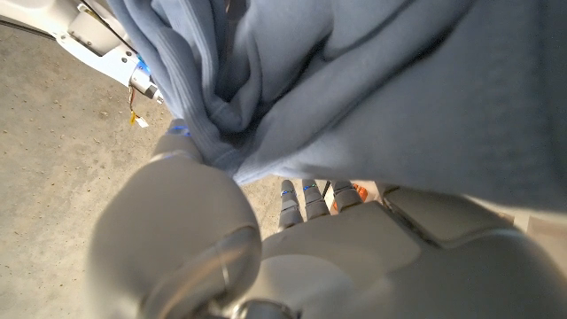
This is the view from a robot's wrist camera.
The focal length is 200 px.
The camera sees the point at (113, 96) at a depth of 634 millimetres.
Going straight from the point at (66, 216) to the point at (89, 107) covers 317 millimetres.
By my estimate, the point at (76, 103) is 596 millimetres from the camera.
Taking depth into account, the point at (76, 103) and the point at (52, 183) are 232 millimetres apart.
